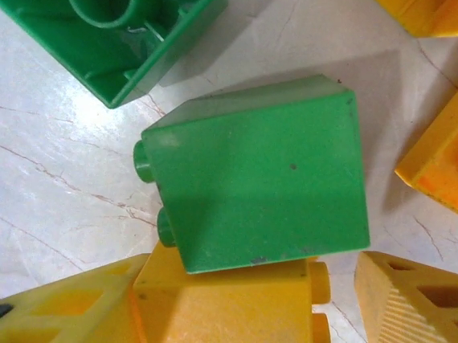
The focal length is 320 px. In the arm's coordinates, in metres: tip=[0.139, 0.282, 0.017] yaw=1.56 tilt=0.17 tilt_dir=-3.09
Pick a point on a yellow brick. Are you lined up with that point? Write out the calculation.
Yellow brick: at (216, 312)
Where the gripper would land: (258, 254)
Error right in the picture ≈ -0.008 m
Error up in the picture ≈ 0.011 m (as if seen from straight overhead; perspective puts the point's pixel below the landing spot)
Picture right, in the arm's axes = (cos(yaw), sin(yaw)) = (cos(1.56), sin(1.56)) = (0.011, 1.000)
Picture up, in the arm's axes = (-sin(yaw), cos(yaw)) = (-1.000, 0.011)
Move = error right · picture right + error up · picture up = -0.008 · (0.011, 1.000) + 0.011 · (-1.000, 0.011) = (-0.011, -0.008) m
Target = tip + move = (0.139, 0.282) + (-0.011, -0.008) = (0.128, 0.274) m
Distance to move = √((-0.011)² + (-0.008)²) = 0.014 m
Lined up (within 0.02 m)? 0.014 < 0.02, so yes
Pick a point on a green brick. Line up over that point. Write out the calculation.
Green brick: at (257, 170)
Where the gripper would land: (258, 254)
Error right in the picture ≈ 0.001 m
Error up in the picture ≈ 0.041 m
Picture right, in the arm's axes = (cos(yaw), sin(yaw)) = (cos(1.56), sin(1.56)) = (0.011, 1.000)
Picture up, in the arm's axes = (-sin(yaw), cos(yaw)) = (-1.000, 0.011)
Move = error right · picture right + error up · picture up = 0.001 · (0.011, 1.000) + 0.041 · (-1.000, 0.011) = (-0.041, 0.001) m
Target = tip + move = (0.139, 0.282) + (-0.041, 0.001) = (0.098, 0.283) m
Distance to move = √((-0.041)² + 0.001²) = 0.041 m
Lined up before the move (within 0.02 m)? 0.041 ≥ 0.02, so no
